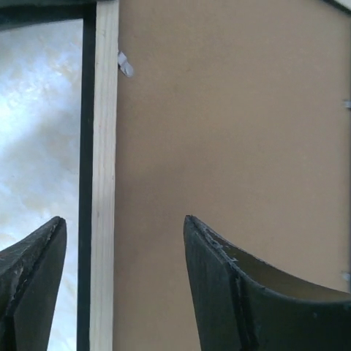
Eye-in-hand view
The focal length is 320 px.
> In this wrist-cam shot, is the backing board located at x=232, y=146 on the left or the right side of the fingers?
right
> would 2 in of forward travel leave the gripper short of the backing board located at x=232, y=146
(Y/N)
Y
